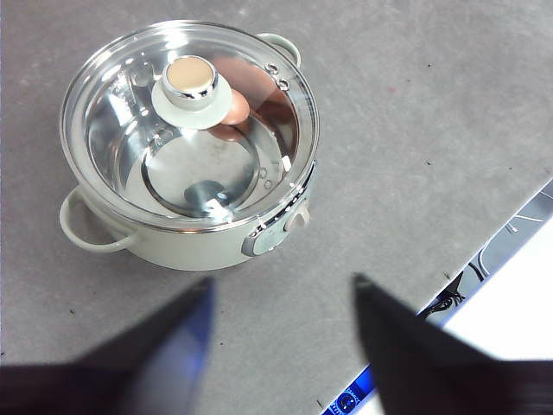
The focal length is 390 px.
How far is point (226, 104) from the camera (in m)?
0.35
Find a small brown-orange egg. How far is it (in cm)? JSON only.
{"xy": [238, 111], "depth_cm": 41.8}
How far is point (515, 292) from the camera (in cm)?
48.9
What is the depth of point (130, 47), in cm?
40.3
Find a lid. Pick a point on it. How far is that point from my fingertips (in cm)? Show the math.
Where the fingertips would meet: pixel (282, 287), depth: about 13.3 cm
Lid: pixel (188, 127), depth: about 33.7 cm
Forward = object depth - fingertip depth = 33.7 - 13.3 = 20.4 cm
Right of the fingertips: about -8.1 cm
Down from the fingertips: about -9.6 cm
Total distance = sqrt(forward^2 + right^2 + down^2) = sqrt(20.4^2 + (-8.1)^2 + (-9.6)^2) = 24.0 cm
